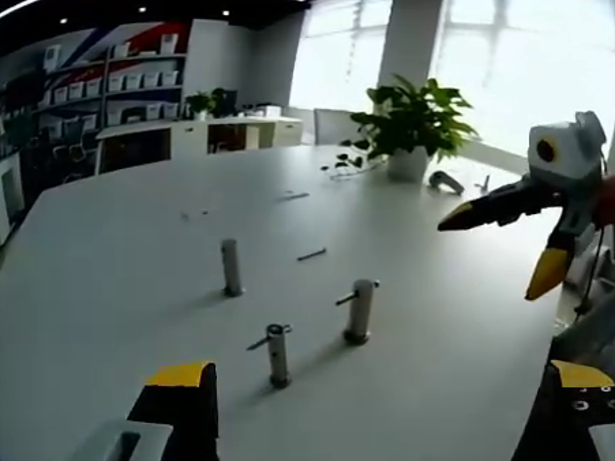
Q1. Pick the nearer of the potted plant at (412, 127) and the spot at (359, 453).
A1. The spot at (359, 453)

